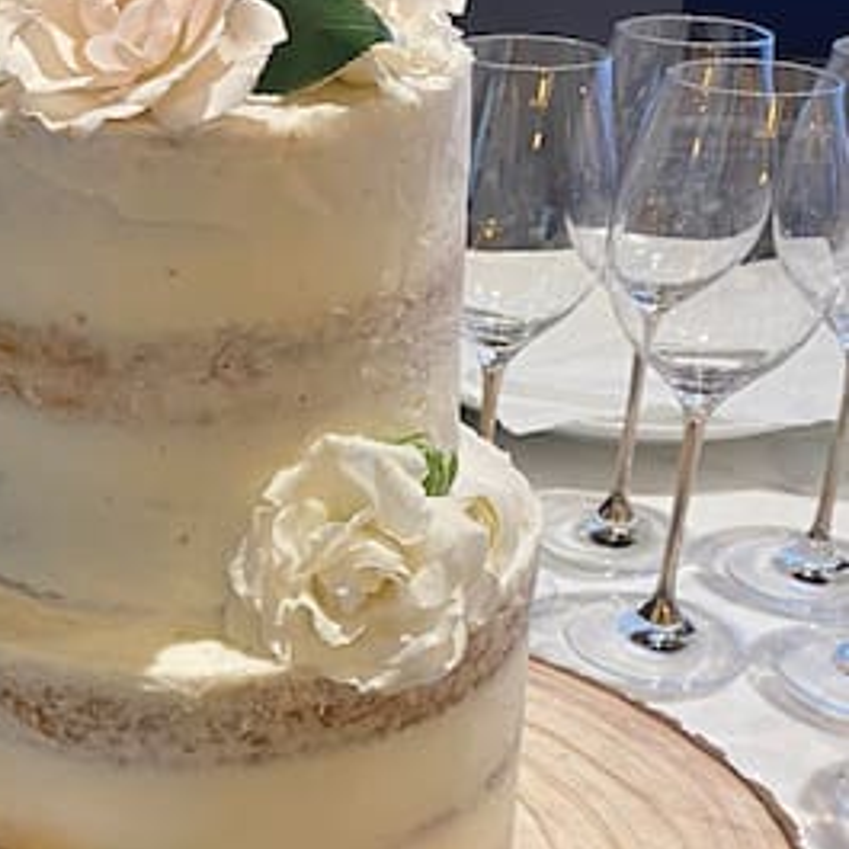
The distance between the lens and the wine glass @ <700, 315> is 0.919 m.
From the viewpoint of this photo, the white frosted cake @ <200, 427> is 0.632 m away.
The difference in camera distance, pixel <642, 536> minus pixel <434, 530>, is 0.423 m.
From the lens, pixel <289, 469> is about 0.635 m away.
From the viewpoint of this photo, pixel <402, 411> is 0.657 m away.
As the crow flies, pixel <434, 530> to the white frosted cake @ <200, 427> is 0.064 m.
